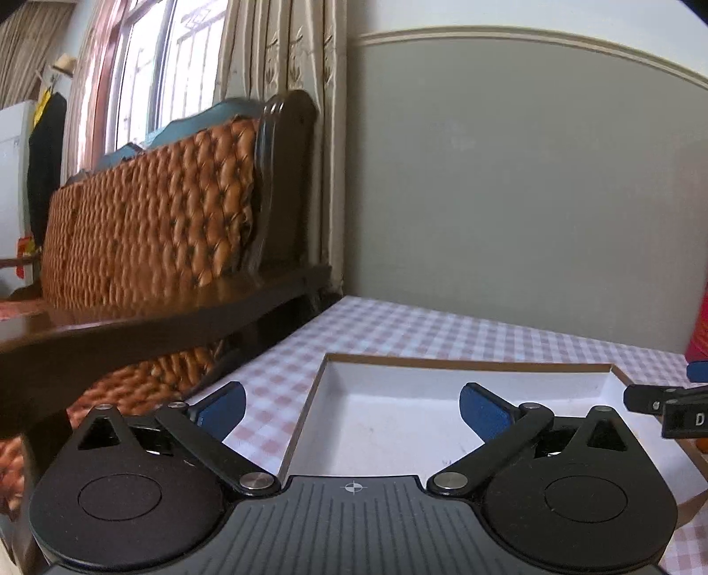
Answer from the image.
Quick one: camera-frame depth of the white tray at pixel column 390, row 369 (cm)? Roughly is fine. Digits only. 31
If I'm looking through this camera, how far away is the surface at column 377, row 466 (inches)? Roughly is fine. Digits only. 9
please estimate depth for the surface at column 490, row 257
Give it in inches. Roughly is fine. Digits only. 22
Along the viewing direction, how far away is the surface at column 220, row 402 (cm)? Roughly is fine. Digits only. 11
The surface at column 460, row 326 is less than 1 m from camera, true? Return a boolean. True
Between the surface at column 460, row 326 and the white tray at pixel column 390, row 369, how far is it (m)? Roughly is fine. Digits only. 0.24
